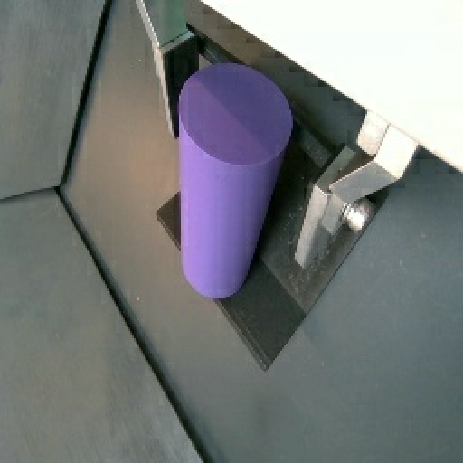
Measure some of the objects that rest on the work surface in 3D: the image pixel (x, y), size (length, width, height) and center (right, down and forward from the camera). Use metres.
purple cylinder: [236, 125]; [0.101, 0.046, 0.103]; [0.008, -0.010, 0.161] m

